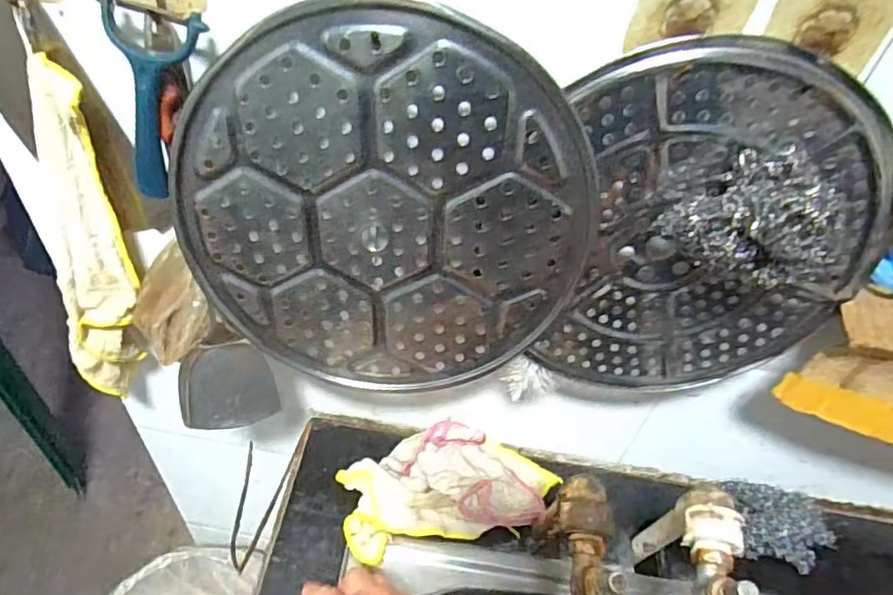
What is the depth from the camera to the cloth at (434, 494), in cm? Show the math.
Edge pixels: (344, 538), (561, 479)
Real size parallel to the image plane: about 22.9 cm
Size in pixels = sqrt((561 - 344)^2 + (538 - 479)^2) = 225 px
Focal length: about 600 px
Depth = focal length * real size / size in pixels = 600 * 22.9 / 225 = 61.1 cm
